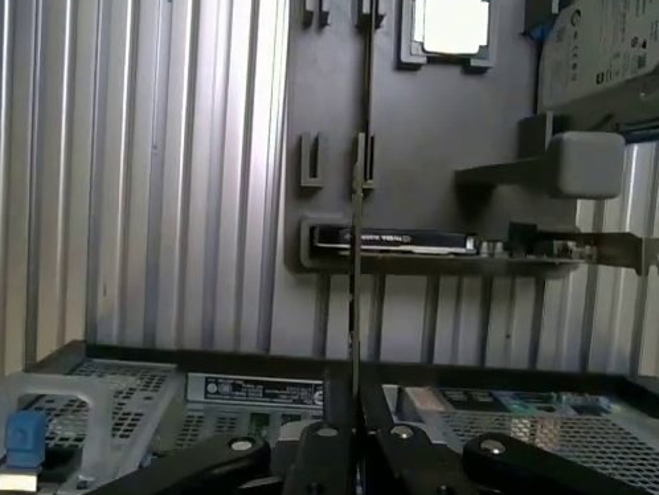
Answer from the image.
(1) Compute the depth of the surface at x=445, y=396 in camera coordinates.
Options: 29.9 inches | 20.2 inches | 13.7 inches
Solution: 13.7 inches
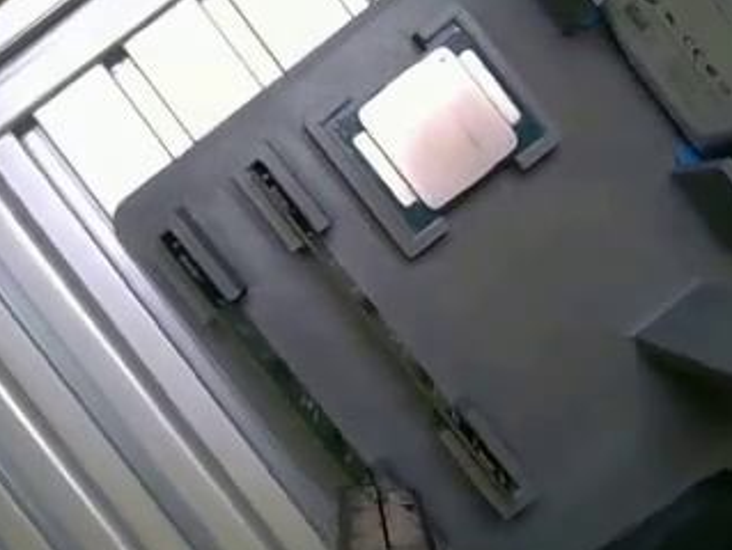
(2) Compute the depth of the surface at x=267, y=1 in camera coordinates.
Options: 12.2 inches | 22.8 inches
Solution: 12.2 inches
